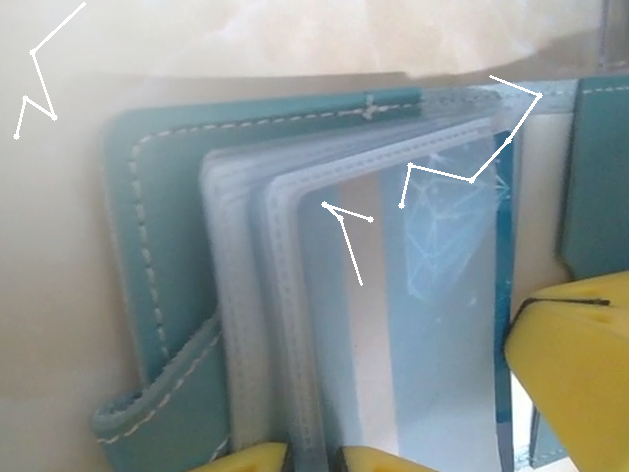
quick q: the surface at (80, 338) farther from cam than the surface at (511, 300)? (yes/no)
no
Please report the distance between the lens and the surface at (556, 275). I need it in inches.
5.1
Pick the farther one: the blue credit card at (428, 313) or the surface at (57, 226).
blue credit card at (428, 313)
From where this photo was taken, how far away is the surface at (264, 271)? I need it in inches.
3.0
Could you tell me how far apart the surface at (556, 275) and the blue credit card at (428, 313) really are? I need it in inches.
2.0
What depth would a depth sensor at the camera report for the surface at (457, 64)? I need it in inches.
4.3
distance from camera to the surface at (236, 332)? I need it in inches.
3.0
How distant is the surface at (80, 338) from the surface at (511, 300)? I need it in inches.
3.6
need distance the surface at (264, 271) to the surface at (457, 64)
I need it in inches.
2.4
